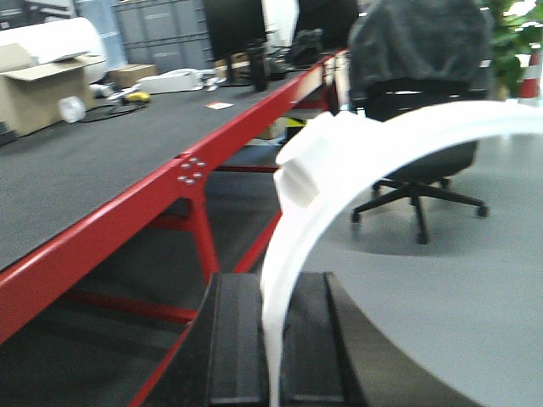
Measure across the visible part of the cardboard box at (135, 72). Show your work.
Actual size: about 25.1 cm
Opposite edges: (114, 81), (155, 65)
Size in the image = sqrt((155 - 114)^2 + (81 - 65)^2) = 44 px
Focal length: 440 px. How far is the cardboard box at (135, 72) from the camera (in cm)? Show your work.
Depth = focal length * actual size / size in the image = 440 * 25.1 / 44 = 251.0 cm
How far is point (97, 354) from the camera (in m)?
1.68
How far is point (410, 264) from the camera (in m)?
1.84
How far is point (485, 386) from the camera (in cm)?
127.8
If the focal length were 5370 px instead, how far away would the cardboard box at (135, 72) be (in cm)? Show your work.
Depth = focal length * actual size / size in the image = 5370 * 25.1 / 44 = 3063.3 cm
